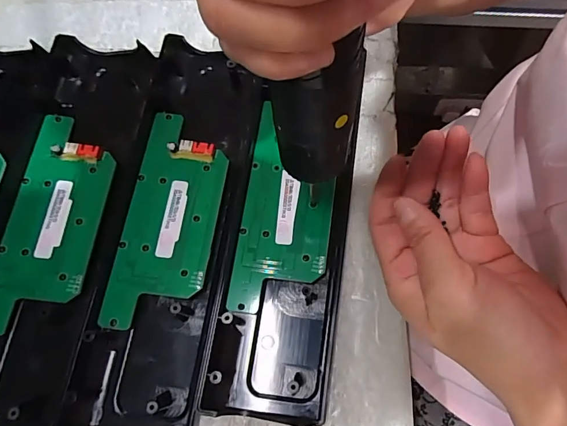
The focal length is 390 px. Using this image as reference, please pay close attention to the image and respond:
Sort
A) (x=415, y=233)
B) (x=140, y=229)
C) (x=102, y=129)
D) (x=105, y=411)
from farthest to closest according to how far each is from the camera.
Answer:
1. (x=102, y=129)
2. (x=140, y=229)
3. (x=105, y=411)
4. (x=415, y=233)

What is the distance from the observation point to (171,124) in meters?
0.27

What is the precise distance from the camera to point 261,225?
0.798ft

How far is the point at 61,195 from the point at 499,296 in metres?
0.25

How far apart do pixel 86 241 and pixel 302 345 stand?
14.3 cm

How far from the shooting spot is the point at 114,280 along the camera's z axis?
23.7 centimetres

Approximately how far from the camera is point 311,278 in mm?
231

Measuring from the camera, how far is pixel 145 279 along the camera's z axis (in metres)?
0.24

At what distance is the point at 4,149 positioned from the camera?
274 millimetres

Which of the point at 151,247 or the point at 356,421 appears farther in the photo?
the point at 151,247

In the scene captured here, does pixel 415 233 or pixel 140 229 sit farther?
pixel 140 229

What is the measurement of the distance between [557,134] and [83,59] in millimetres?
293

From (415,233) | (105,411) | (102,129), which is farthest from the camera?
(102,129)

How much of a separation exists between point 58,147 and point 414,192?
21.7 cm

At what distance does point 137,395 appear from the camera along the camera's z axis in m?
0.22

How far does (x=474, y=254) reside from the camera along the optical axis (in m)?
0.20

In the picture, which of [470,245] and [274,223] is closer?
[470,245]

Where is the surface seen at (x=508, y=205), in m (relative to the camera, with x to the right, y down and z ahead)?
(0.137, -0.004, 0.230)

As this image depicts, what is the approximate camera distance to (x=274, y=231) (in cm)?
24.2

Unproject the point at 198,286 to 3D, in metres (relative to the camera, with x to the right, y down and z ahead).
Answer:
(-0.049, 0.044, 0.234)

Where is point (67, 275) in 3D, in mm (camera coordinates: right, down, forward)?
(-125, 37, 240)

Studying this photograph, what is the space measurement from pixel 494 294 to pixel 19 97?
12.58 inches

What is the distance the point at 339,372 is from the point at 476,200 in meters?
0.12
